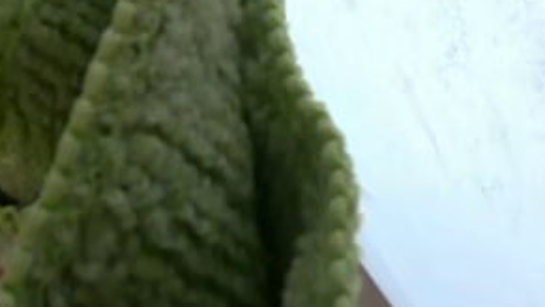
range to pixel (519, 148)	31.1 cm
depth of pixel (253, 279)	8.5 cm
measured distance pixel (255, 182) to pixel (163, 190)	1.7 cm
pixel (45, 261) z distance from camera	6.6 cm
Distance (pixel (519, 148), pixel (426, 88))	5.7 cm
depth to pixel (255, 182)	8.9 cm
